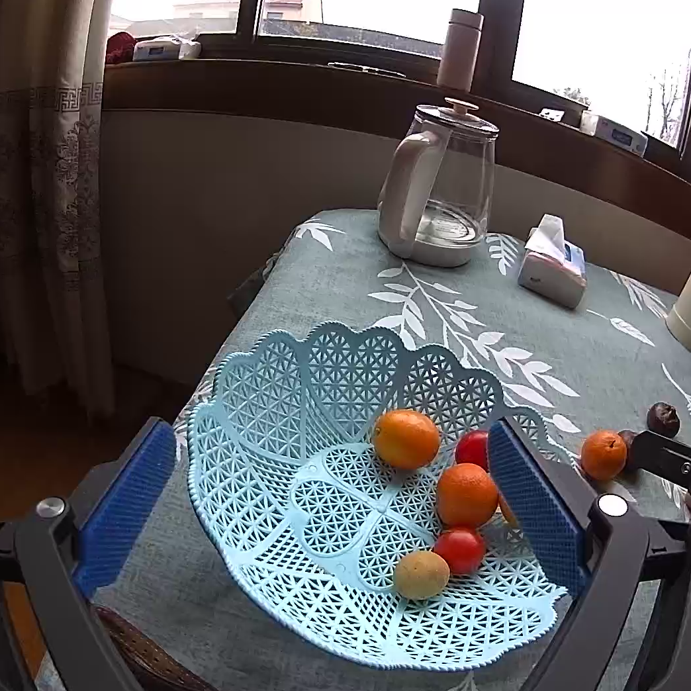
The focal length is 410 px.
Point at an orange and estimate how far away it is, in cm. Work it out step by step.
Pixel: (404, 436)
Edges: (398, 467), (412, 410)
Size in the image = √((412 - 398)² + (467 - 410)²) = 59 px
True size ≈ 3.6 cm
Depth = focal length × true size / size in the image = 410 × 3.6 / 59 = 25.0 cm
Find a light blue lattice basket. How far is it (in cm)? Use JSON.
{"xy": [308, 519], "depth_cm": 19.8}
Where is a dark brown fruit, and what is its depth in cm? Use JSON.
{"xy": [661, 421], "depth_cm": 28.5}
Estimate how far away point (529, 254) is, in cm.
48.3
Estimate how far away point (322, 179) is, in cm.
75.9
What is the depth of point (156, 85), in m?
0.711
